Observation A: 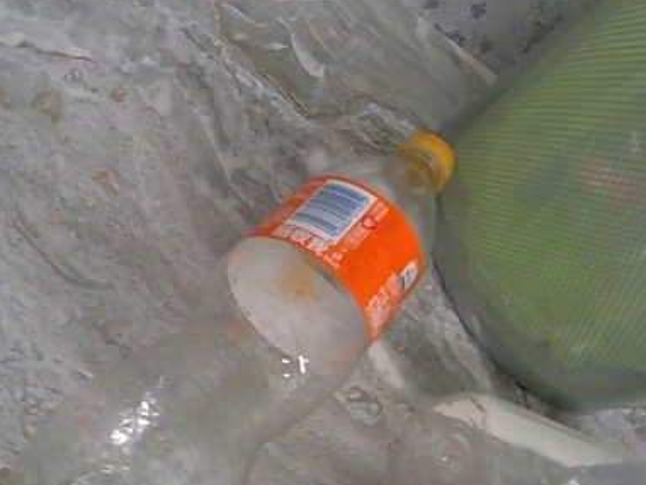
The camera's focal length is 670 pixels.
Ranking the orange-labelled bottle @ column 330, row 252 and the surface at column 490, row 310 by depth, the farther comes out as the surface at column 490, row 310.
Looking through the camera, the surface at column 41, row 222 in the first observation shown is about 27.4 centimeters away.
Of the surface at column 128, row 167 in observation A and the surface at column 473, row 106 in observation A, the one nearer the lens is the surface at column 128, row 167 in observation A.
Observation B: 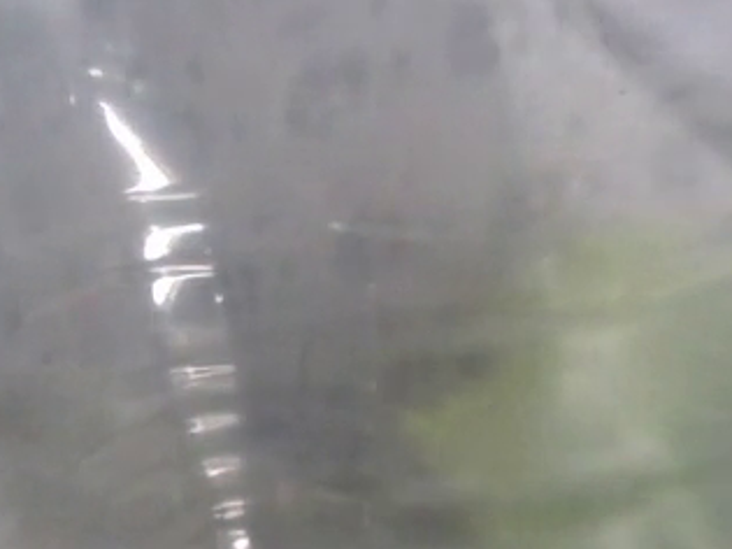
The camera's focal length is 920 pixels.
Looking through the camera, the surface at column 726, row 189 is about 28.0 centimeters away.
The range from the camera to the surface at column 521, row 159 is 24.6 centimeters.
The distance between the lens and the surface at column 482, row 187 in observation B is 24.2 centimeters.
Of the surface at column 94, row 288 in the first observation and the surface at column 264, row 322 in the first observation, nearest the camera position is the surface at column 264, row 322 in the first observation.
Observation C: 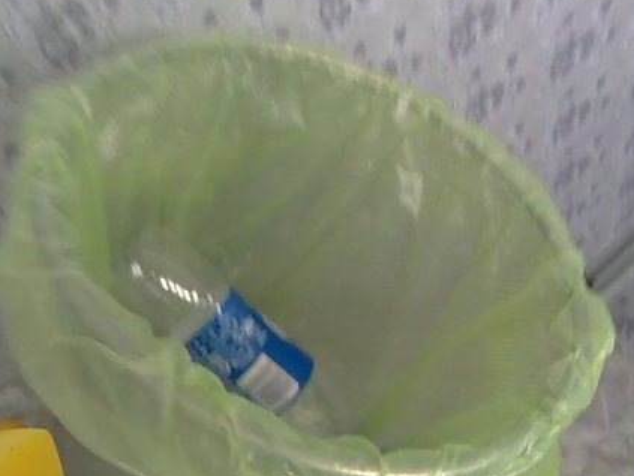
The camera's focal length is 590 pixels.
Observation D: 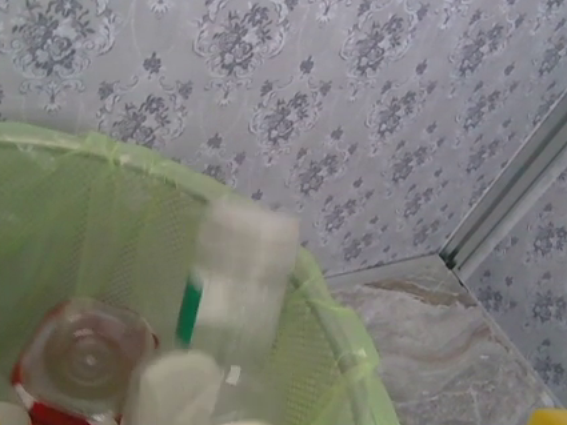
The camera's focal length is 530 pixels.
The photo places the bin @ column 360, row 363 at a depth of 20.3 centimeters.
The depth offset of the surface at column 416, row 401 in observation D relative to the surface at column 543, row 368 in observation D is -14.1 centimeters.
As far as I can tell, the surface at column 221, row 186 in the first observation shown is 32.7 centimeters from the camera.
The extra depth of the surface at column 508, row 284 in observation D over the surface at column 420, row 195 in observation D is 10.3 centimeters.
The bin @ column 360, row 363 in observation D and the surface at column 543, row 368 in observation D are 58.6 centimeters apart.
